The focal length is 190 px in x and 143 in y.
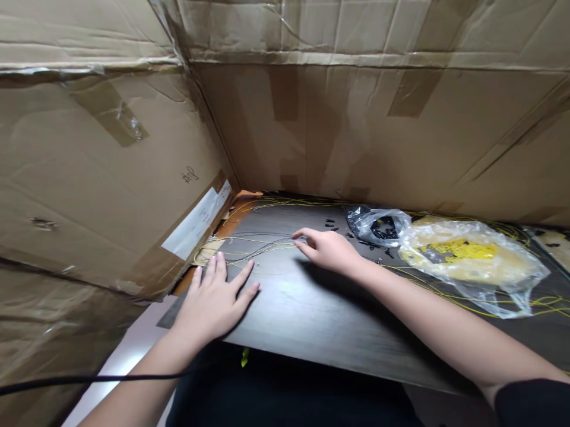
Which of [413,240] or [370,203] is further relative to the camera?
[370,203]

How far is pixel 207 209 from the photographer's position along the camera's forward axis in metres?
0.466

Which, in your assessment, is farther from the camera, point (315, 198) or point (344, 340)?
point (315, 198)

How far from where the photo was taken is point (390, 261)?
1.288 ft

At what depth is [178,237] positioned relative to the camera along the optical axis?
1.257 feet

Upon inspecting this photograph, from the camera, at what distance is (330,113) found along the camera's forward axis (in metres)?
0.372

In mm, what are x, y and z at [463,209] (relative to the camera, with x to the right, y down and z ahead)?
(486, -16, 462)

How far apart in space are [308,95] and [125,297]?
0.563 meters

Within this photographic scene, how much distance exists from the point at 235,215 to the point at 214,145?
0.252 metres

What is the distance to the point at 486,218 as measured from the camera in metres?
0.470

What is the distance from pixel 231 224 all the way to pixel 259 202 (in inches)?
4.98

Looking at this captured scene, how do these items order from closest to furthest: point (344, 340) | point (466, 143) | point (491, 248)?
point (344, 340), point (466, 143), point (491, 248)

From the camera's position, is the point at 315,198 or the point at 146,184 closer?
the point at 146,184

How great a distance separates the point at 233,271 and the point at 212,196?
0.781ft

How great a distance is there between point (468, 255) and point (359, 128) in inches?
17.55

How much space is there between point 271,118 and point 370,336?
0.578 meters

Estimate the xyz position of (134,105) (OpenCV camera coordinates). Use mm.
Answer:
(-198, -190, 271)

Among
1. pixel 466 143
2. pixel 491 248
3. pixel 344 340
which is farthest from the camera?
pixel 491 248

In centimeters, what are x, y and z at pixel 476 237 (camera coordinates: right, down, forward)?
(44.7, 7.5, 39.3)

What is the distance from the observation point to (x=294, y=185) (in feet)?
1.974

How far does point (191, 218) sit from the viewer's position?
414mm

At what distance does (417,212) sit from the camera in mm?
519

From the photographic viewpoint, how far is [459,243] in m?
0.412
